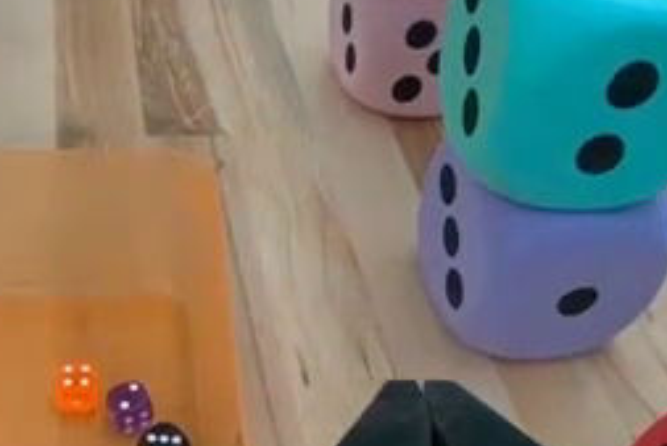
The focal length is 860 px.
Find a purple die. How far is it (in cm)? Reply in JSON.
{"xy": [541, 270], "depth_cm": 32.4}
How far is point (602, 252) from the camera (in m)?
0.322
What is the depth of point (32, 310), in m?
0.346
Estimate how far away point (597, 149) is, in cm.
28.7
